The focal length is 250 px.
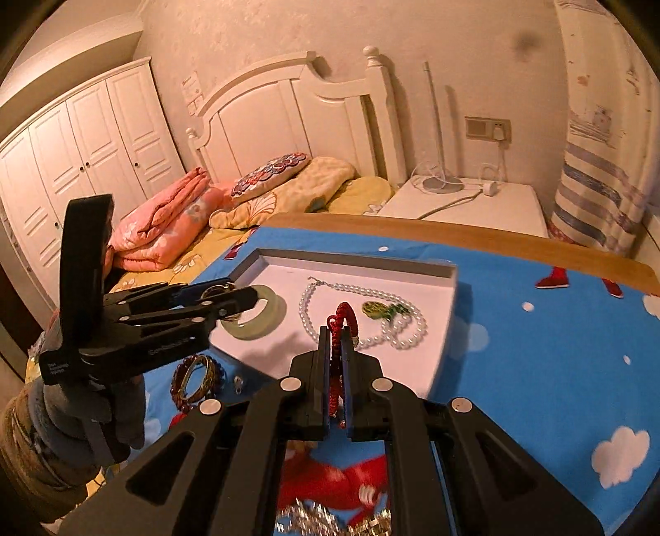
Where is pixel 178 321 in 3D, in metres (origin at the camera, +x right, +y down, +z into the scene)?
(-0.093, 0.030, 0.133)

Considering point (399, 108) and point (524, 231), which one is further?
point (399, 108)

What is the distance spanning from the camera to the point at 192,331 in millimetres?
131

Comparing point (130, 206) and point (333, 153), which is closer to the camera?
point (333, 153)

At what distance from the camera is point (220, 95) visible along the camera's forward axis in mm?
1135

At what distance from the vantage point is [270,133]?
1181 millimetres

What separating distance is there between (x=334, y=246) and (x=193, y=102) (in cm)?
186.2

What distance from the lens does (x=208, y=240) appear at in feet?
3.332

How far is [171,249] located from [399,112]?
109.9cm

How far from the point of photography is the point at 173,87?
1.334 meters

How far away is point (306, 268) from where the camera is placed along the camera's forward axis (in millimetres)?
357

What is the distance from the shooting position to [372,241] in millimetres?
363

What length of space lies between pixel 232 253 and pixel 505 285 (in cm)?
44.6

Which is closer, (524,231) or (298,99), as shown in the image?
(524,231)

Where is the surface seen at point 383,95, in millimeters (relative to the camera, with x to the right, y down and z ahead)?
(189, -653, 759)

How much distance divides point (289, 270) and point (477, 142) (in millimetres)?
856

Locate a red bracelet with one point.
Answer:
(342, 319)

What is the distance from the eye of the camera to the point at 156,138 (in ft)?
5.318
